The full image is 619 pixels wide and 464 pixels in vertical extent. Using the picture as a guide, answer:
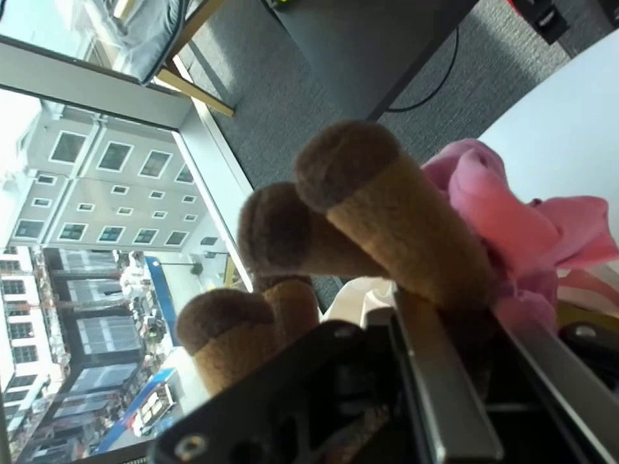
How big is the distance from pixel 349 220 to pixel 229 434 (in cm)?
5.1

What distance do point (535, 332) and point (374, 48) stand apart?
397 mm

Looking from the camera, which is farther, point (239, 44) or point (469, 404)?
point (239, 44)

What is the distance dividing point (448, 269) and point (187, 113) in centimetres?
221.8

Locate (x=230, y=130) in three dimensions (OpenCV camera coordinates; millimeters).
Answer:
(-320, -416, 1973)

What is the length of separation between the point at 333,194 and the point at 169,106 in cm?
217.0

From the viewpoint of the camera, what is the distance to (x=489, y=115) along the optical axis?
1.162 metres

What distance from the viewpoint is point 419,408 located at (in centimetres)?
8.5

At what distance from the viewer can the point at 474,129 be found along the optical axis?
1192mm

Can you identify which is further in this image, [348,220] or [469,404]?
[348,220]

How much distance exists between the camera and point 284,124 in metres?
1.734

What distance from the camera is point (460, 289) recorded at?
11.7 cm

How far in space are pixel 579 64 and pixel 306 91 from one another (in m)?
1.324

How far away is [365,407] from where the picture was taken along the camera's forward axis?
11.9 cm

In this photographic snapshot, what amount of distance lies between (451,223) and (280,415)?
59 mm

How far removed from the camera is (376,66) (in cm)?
44.6

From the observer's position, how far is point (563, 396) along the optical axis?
0.085 meters

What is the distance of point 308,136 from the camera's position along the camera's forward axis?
5.395ft

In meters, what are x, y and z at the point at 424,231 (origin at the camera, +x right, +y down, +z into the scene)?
(0.027, 0.000, 0.110)

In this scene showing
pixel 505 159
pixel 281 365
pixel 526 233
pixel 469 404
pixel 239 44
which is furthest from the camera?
pixel 239 44

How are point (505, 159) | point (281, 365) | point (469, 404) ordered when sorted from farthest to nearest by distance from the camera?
point (505, 159)
point (281, 365)
point (469, 404)

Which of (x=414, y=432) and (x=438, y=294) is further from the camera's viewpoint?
(x=438, y=294)

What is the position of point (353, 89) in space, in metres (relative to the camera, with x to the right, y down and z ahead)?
(0.043, -0.140, 0.465)
